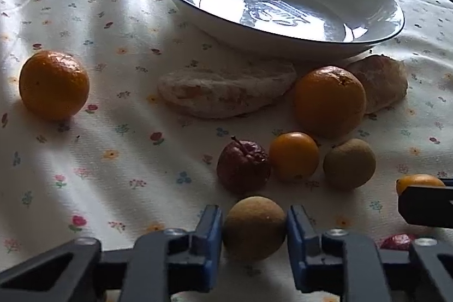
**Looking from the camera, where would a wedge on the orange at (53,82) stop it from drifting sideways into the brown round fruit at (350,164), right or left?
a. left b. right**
b. right

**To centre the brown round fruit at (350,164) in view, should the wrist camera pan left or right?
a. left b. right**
b. right

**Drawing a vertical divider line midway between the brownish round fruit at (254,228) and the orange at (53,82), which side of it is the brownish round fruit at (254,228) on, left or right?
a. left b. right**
b. right

